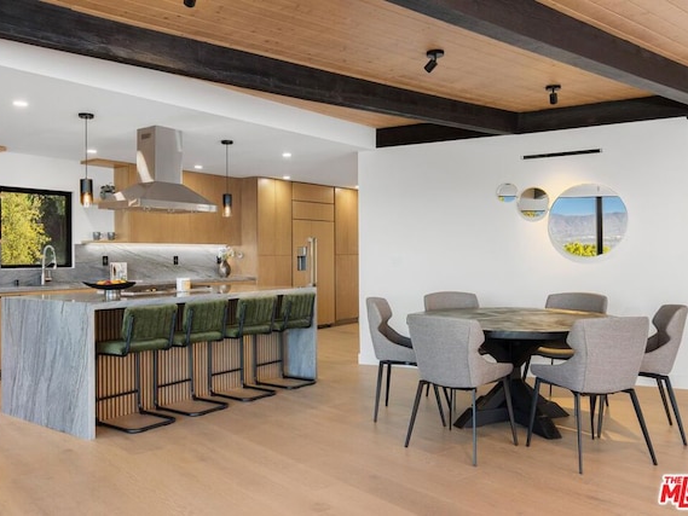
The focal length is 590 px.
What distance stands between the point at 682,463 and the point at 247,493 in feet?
8.58

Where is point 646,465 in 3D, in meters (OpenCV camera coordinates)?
(1.81, 1.24, 3.58)

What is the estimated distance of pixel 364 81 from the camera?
5068mm

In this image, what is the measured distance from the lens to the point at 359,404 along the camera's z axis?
16.5 feet

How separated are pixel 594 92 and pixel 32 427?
18.1 ft

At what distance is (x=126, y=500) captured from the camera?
10.0 ft

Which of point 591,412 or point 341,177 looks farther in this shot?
point 341,177

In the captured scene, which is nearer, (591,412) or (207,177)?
(591,412)

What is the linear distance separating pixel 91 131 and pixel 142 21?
217 cm

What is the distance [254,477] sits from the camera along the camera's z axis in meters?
3.38

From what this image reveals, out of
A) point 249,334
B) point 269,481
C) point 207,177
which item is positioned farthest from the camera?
point 207,177

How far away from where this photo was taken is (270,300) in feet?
17.9

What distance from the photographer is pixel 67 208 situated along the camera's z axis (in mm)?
7214

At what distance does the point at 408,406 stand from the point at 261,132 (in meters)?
2.93

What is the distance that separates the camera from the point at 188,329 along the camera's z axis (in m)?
4.75

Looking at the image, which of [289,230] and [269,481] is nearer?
[269,481]

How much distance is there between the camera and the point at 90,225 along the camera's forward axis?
740cm

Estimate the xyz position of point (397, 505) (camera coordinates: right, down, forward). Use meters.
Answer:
(0.27, 1.26, 3.00)

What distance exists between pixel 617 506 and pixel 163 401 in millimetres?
3520

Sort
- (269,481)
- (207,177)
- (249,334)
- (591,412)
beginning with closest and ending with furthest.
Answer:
(269,481) → (591,412) → (249,334) → (207,177)

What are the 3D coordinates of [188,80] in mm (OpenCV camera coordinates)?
(-1277, -1454, 4803)

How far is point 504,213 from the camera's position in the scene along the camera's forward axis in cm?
636

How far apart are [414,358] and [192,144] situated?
3.41 meters
